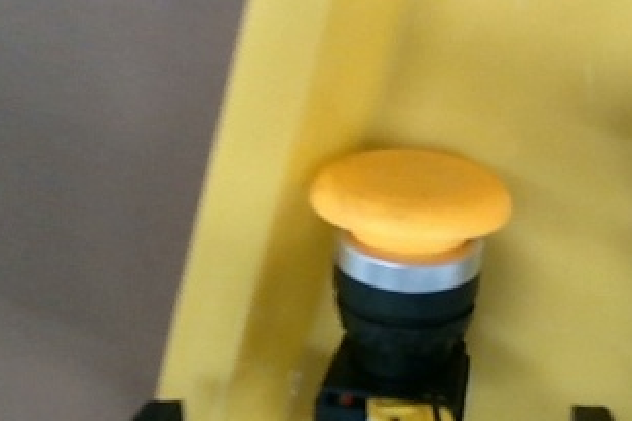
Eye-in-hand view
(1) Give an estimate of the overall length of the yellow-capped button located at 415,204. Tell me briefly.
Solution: I make the yellow-capped button located at 415,204 about 0.038 metres.
